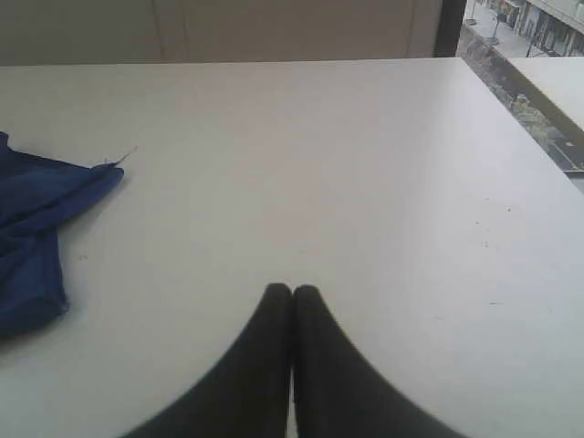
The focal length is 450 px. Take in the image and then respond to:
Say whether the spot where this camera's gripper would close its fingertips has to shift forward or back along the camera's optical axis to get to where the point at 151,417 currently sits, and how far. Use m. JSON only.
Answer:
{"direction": "forward", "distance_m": 0.133}

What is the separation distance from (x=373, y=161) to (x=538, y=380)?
25.0 cm

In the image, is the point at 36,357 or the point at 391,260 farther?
the point at 391,260

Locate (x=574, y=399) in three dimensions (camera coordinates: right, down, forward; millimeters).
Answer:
(160, 113, 256)

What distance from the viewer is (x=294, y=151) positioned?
1.573 feet

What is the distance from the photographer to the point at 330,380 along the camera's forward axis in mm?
74

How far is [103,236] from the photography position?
0.38 m

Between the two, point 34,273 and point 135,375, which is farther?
point 34,273

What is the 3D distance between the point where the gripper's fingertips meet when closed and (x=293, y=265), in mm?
226

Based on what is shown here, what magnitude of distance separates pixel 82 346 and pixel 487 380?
9.88 inches

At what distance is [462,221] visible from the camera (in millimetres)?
383

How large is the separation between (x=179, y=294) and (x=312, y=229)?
0.12m

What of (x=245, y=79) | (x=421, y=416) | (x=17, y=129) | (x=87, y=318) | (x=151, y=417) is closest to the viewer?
(x=421, y=416)

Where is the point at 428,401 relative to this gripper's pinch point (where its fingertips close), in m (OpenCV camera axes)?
(0.078, 0.083, 0.137)

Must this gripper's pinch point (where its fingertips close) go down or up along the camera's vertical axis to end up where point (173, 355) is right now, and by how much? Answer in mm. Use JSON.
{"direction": "down", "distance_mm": 66}

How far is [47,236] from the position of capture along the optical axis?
36.0 cm

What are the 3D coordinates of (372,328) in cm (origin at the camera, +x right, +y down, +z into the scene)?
(5.4, 8.6, 29.7)

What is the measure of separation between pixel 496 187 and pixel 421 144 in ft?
0.31

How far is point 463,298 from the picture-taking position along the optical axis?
0.32 metres

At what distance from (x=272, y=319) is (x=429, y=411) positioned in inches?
7.86

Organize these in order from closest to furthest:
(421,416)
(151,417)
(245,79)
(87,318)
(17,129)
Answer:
(421,416) < (151,417) < (87,318) < (17,129) < (245,79)

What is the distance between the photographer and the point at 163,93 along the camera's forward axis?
0.60 m

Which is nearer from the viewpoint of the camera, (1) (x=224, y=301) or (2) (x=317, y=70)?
(1) (x=224, y=301)

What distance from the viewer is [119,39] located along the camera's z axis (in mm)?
846

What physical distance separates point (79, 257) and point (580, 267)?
0.38 meters

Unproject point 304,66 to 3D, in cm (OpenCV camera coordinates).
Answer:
(2.0, -20.0, 67.7)

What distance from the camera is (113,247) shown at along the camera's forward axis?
365 mm
